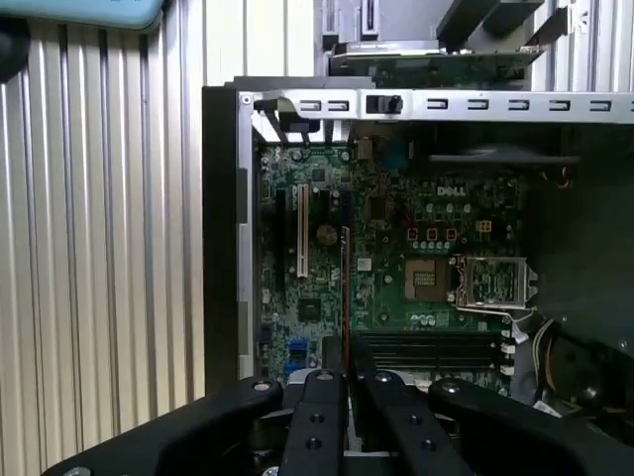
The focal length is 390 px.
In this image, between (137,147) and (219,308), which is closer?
(219,308)

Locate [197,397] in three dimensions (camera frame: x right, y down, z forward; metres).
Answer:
(-0.124, 0.159, 0.401)

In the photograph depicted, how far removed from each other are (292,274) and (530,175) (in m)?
0.243

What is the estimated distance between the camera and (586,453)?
0.077m

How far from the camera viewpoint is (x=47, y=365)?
15.99 inches

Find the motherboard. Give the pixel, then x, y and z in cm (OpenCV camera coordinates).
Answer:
(396, 258), at (7.6, 1.5, 37.6)

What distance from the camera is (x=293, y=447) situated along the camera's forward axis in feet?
0.259

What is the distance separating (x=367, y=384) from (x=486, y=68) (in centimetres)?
29.9

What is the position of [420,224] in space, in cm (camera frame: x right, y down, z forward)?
(9.8, -1.7, 37.4)

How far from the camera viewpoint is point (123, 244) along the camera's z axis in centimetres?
39.3

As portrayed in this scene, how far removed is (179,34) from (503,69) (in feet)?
0.978

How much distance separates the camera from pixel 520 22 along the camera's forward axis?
35.8cm

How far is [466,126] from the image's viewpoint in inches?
9.10

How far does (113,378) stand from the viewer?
40.5cm

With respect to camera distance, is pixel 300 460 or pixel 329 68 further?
pixel 329 68

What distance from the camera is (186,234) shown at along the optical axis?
1.281ft

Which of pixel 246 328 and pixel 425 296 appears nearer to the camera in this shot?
pixel 246 328
